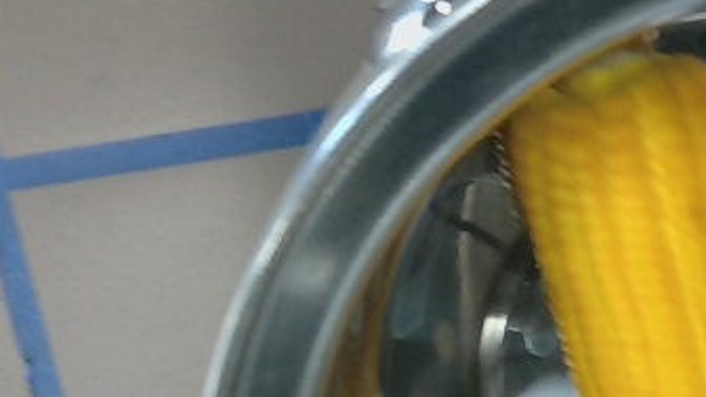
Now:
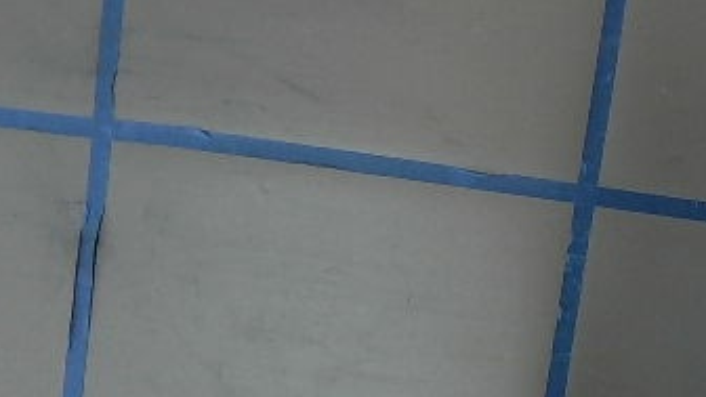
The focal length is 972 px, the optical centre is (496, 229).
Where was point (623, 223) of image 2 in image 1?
[63, 205]
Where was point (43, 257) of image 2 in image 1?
out of view
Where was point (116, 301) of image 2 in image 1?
out of view
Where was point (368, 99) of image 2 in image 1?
out of view
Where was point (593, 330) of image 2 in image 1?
[87, 377]
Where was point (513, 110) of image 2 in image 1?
out of view
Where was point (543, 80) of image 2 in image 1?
out of view
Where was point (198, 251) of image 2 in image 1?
out of view
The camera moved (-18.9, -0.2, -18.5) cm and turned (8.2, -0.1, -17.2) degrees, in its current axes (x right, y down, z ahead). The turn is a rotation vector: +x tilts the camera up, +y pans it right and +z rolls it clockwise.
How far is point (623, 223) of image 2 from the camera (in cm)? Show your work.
Same point in image 1: (63, 205)
Lens distortion: small
With the camera's turn undone = (63, 205) rotated by (-8.2, 0.1, 17.2) degrees = (72, 216)
Shift in x = 72 − 623 = -551 px
Pixels from centre = 72 − 496 = -424 px
Depth = (focal length × move right − pixels from centre × move ahead) ÷ shift = (972 × (-18.9) − (-424) × (-18.5)) ÷ (-551) = (-18370.8 − 7844) ÷ (-551) = -26214.8 ÷ (-551) = 47.6 cm
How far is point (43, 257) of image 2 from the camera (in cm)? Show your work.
Same point in image 1: out of view, so can't triangulate
Depth ≈ 48.4 cm
